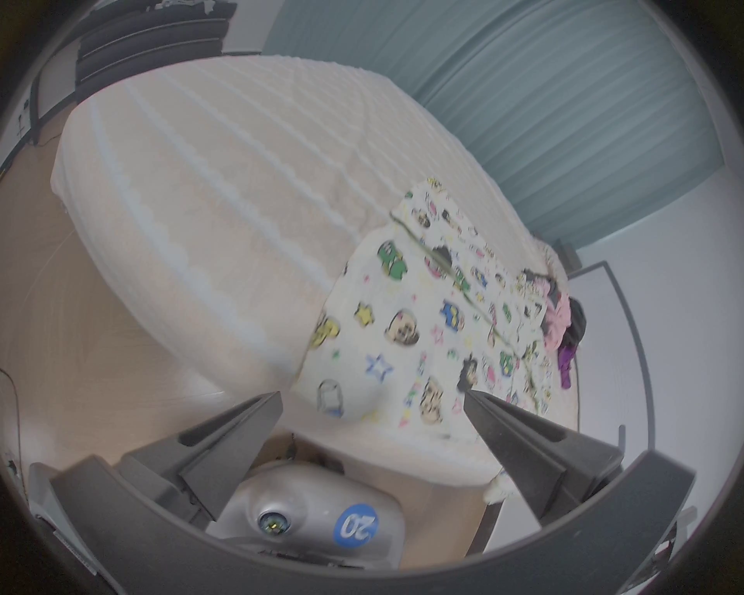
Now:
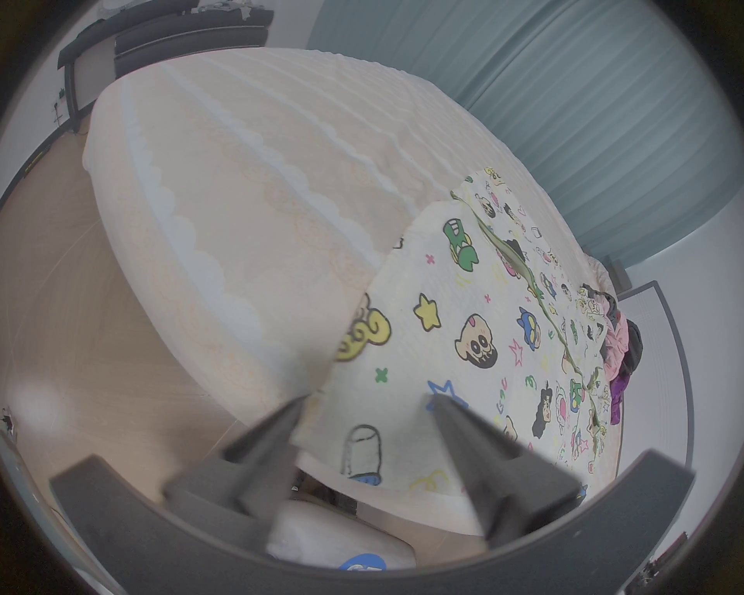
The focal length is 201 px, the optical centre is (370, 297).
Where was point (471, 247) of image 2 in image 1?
[401, 260]
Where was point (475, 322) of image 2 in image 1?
[402, 316]
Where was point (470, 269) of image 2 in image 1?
[399, 277]
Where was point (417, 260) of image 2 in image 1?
[357, 280]
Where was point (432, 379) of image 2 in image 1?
[368, 354]
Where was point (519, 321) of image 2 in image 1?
[441, 311]
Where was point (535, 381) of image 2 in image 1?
[457, 354]
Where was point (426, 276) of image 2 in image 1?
[363, 290]
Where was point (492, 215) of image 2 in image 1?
[427, 225]
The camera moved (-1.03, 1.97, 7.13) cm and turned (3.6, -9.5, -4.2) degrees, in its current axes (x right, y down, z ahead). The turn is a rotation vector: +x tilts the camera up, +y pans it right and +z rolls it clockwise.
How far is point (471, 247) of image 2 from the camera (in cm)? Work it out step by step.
In image 1: (401, 260)
Lens distortion: too large to triangulate
Depth: about 16.8 cm
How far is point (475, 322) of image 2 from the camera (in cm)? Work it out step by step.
In image 1: (402, 316)
Lens distortion: too large to triangulate
Depth: about 13.3 cm
